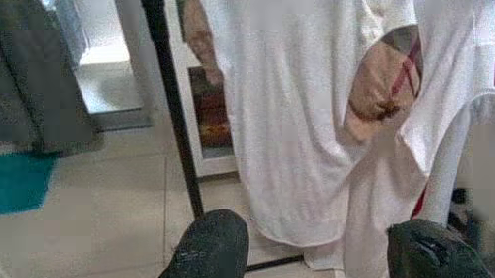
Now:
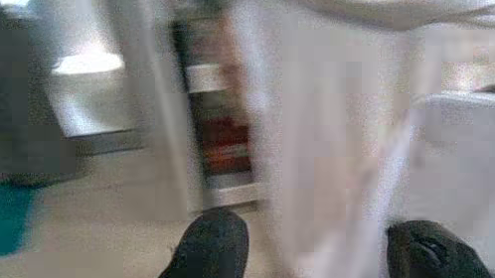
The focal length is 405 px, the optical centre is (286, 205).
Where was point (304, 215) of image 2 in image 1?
[266, 155]
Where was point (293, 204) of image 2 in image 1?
[257, 145]
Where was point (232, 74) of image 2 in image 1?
[206, 37]
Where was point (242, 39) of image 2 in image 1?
[212, 9]
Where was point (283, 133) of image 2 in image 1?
[246, 84]
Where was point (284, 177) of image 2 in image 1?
[249, 121]
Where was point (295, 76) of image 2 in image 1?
[252, 37]
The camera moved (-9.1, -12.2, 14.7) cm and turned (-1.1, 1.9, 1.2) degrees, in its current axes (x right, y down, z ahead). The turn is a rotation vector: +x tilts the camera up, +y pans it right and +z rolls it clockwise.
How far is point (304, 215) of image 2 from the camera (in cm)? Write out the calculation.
In image 1: (266, 155)
Lens distortion: small
Without the rotation = (266, 155) rotated by (1.1, -1.9, -1.2) degrees = (251, 148)
Parallax in y = 148 - 215 = -67 px
Pixels from centre = 148 - 205 = -57 px
Depth = (focal length * move down - pixels from centre * move ahead) / parallax = (405 * (-12.2) - (-57) * 14.7) / (-67) = (-4941 - (-837.9)) / (-67) = -4103.1 / (-67) = 61.2 cm
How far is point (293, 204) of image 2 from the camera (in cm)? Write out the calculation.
In image 1: (257, 145)
Lens distortion: small
Without the rotation = (257, 145) rotated by (1.1, -1.9, -1.2) degrees = (242, 138)
Parallax in y = 138 - 204 = -66 px
Pixels from centre = 138 - 205 = -67 px
Depth = (focal length * move down - pixels from centre * move ahead) / parallax = (405 * (-12.2) - (-67) * 14.7) / (-66) = (-4941 - (-984.9)) / (-66) = -3956.1 / (-66) = 59.9 cm
